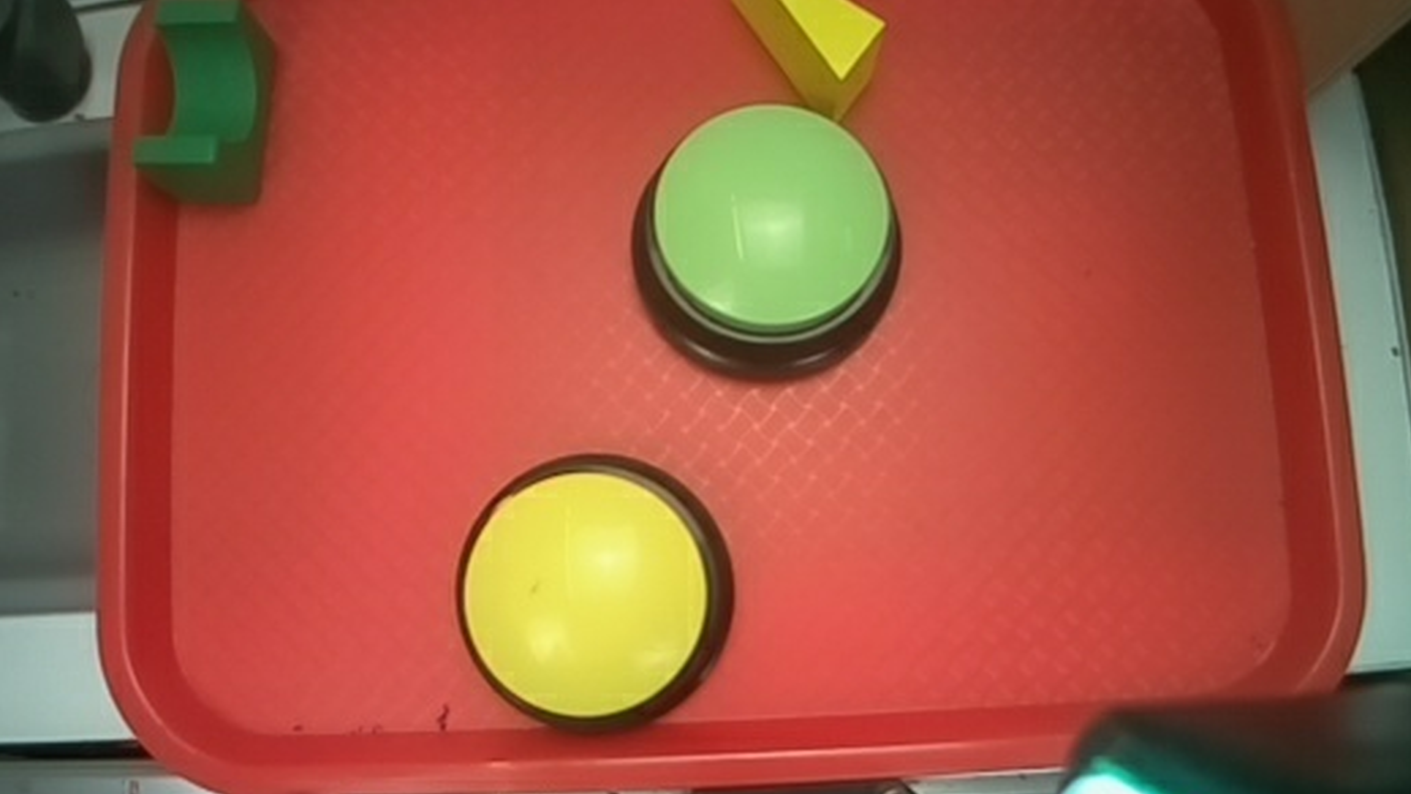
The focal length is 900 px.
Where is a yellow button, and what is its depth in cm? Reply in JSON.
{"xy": [591, 591], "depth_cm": 26.5}
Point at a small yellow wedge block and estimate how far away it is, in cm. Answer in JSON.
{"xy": [808, 20], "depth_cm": 28.6}
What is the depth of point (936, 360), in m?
0.306
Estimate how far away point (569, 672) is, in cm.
26.3
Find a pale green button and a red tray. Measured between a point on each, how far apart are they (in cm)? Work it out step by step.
Pale green button: at (768, 229), depth ≈ 27.9 cm
Red tray: at (1129, 411), depth ≈ 30.6 cm
Gap across the image ≈ 13.7 cm
Depth gap = 30.6 - 27.9 = 2.7 cm
Distance = √(gap across the image² + depth gap²) = √(13.7² + 2.7²) = 14.0 cm
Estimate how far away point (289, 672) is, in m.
0.297
